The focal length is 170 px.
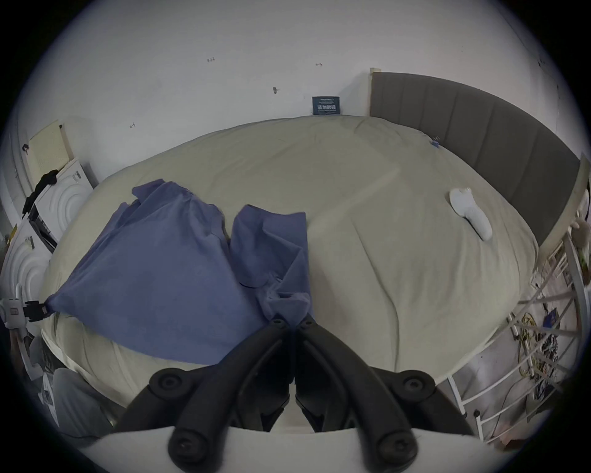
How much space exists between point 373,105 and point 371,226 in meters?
1.000

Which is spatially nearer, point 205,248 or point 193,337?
point 193,337

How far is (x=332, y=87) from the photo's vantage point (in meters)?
0.808

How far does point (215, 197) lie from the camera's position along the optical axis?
1.070ft

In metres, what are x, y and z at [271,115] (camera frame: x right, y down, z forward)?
(-0.147, -0.732, 0.891)

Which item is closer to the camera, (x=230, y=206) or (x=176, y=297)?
(x=176, y=297)

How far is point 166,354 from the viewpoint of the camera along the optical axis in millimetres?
137

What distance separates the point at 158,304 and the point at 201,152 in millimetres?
592

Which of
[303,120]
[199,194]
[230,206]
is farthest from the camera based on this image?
[303,120]

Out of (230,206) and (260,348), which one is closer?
(260,348)

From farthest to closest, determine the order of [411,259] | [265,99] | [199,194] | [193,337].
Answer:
[265,99], [199,194], [411,259], [193,337]

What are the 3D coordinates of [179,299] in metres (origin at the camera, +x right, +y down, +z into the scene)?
(-0.148, 0.079, 0.181)

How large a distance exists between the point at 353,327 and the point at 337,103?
3.961 ft

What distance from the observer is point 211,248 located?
21.7 centimetres

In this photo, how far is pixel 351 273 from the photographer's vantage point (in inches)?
7.89

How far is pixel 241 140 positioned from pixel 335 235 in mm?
558

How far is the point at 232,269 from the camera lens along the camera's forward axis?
202mm

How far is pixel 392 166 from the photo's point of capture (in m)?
0.361

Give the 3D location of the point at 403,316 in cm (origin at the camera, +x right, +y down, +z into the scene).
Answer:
(12.0, 8.9, 15.7)

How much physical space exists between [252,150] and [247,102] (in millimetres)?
632

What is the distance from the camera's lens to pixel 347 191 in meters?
0.306

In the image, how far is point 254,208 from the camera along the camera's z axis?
26.5 cm

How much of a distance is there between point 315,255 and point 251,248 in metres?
0.082
